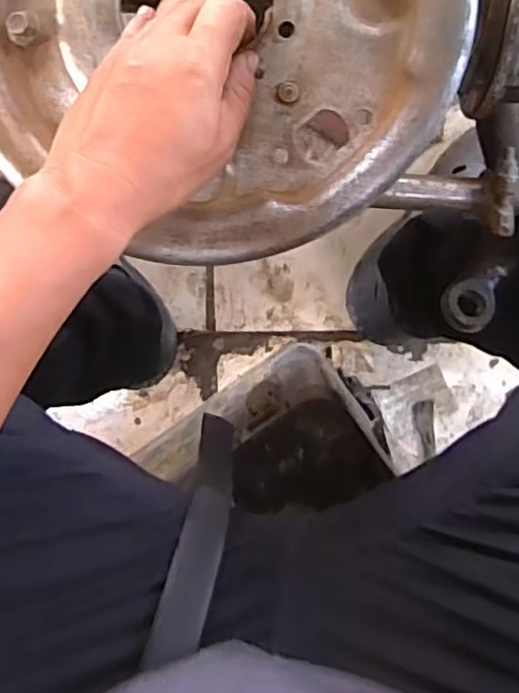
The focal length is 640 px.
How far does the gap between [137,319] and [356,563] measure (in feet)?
1.04

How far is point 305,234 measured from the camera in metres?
0.35

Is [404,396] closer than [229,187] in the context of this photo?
No

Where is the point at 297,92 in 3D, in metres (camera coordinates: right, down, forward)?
(0.022, -0.143, 0.339)

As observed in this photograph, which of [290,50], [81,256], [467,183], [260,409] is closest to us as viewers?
[81,256]

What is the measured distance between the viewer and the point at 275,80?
339 millimetres

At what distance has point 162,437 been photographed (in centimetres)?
74.3

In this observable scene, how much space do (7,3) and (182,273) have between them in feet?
1.35

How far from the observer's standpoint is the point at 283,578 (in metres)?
0.39

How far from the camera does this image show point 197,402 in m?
0.76

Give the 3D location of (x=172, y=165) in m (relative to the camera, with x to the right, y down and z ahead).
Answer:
(-0.040, -0.083, 0.280)

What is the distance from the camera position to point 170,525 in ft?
1.27

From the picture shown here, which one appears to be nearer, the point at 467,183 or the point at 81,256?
the point at 81,256

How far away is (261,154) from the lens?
1.154 feet

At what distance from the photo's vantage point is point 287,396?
55.4 cm

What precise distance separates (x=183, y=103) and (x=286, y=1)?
0.11 metres

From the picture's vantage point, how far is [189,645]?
14.19 inches

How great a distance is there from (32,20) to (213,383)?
1.591 ft

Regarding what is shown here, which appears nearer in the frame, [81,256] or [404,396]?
[81,256]

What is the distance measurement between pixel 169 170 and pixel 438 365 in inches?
21.06

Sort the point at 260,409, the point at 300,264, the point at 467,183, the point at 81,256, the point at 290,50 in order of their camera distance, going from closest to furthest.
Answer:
the point at 81,256
the point at 290,50
the point at 467,183
the point at 260,409
the point at 300,264

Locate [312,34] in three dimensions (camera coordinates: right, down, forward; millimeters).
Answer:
(31, -174, 330)

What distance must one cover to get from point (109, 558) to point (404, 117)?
27.9cm
